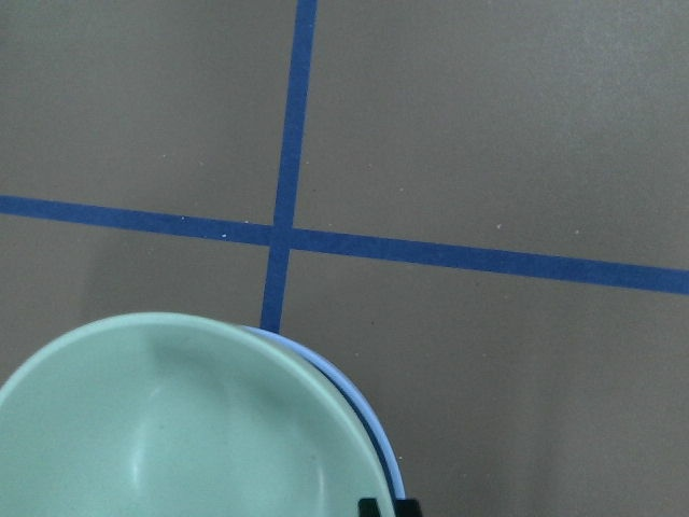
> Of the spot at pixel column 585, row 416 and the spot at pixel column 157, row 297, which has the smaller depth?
spot at pixel column 585, row 416
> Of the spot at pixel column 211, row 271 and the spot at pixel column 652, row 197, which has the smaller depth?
spot at pixel column 652, row 197
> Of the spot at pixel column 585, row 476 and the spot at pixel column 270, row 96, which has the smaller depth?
spot at pixel column 585, row 476
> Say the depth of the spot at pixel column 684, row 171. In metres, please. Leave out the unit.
0.206
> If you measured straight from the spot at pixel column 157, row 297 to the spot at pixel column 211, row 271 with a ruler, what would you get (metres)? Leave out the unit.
0.031
